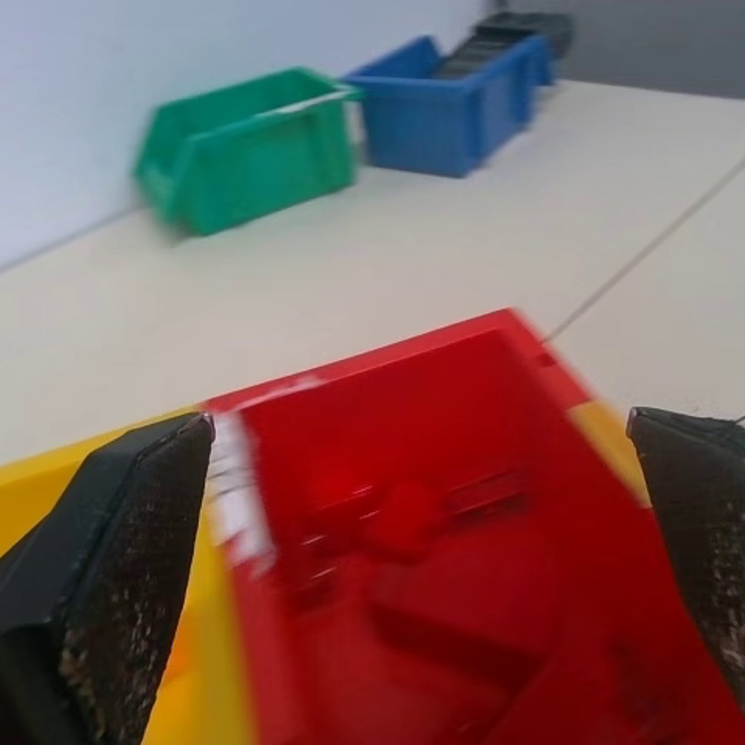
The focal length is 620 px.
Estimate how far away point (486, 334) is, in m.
0.235
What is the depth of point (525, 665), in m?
0.210
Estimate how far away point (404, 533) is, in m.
0.249
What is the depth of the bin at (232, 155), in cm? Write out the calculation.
Real size ≈ 20.1 cm
Edges: (140, 182), (345, 123)
Size in the image = √((345 − 140)² + (182 − 123)²) = 213 px
Depth = focal length × real size / size in the image = 620 × 20.1 / 213 = 58.5 cm
